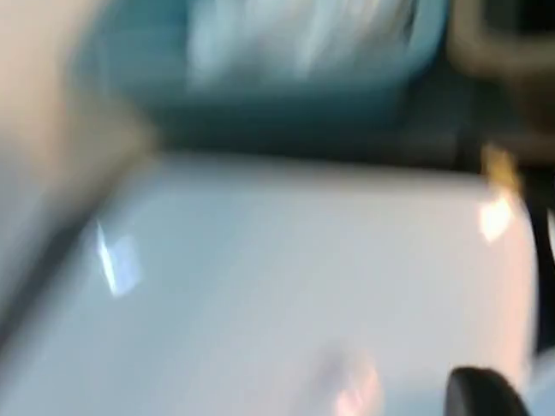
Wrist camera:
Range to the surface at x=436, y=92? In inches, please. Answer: 18.7 in.
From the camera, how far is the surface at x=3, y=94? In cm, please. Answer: 53.9 cm.
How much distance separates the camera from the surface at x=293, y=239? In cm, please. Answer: 42.4 cm.
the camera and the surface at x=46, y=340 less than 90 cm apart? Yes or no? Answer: Yes.
